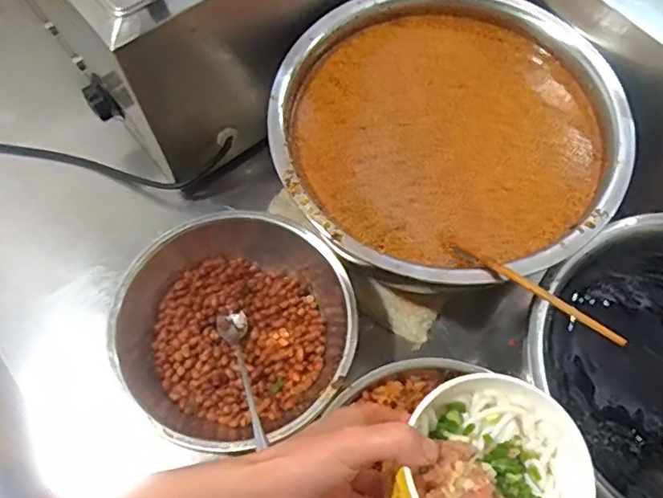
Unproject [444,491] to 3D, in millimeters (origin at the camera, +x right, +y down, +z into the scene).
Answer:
(67, 143, 343)

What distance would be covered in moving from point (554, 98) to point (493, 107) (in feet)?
0.193

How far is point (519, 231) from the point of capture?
1.593ft

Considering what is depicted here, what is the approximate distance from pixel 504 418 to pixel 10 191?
57.7 cm

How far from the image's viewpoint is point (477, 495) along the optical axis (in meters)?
0.342

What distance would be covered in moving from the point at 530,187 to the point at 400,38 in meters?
0.200

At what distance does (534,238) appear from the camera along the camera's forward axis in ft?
1.585

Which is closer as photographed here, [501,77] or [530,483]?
[530,483]

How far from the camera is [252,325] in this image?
22.37 inches

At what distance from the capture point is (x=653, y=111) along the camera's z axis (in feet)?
2.119

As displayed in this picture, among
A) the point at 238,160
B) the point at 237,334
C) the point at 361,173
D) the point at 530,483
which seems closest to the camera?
the point at 530,483

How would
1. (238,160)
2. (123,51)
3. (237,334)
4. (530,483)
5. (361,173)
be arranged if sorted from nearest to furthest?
(530,483) → (123,51) → (361,173) → (237,334) → (238,160)

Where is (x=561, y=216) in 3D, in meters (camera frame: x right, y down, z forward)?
(0.194, -0.027, 0.489)

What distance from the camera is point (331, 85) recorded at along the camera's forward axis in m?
0.551

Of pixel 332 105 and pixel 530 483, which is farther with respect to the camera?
pixel 332 105

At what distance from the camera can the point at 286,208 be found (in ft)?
2.050

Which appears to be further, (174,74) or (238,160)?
(238,160)

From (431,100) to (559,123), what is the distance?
0.116m

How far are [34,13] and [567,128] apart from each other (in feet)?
2.190

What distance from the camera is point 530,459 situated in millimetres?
373

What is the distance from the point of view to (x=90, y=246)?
62.6 cm

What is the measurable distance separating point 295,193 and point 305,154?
0.194 feet

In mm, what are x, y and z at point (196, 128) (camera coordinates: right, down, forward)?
(-136, -120, 583)
